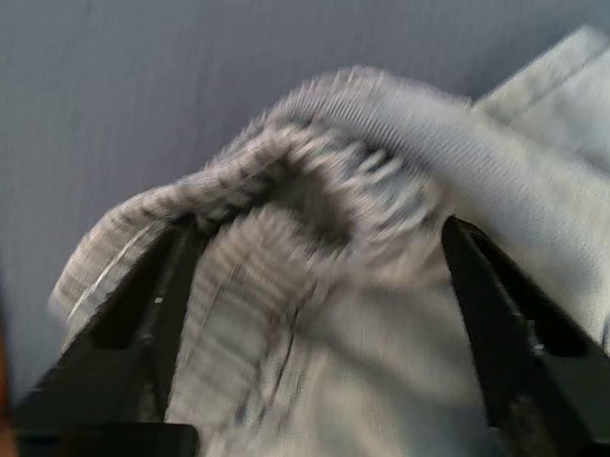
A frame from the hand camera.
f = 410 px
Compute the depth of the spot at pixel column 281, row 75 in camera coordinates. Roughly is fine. Close to 21 centimeters.
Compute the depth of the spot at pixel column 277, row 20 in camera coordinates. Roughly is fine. Close to 21 centimeters.
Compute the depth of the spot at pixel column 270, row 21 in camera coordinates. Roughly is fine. Close to 21 centimeters.
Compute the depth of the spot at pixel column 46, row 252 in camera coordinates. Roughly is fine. Close to 20 centimeters.
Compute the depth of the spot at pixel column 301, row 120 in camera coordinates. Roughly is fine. Close to 12 centimeters.
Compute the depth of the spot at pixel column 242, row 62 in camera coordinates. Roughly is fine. Close to 21 centimeters.
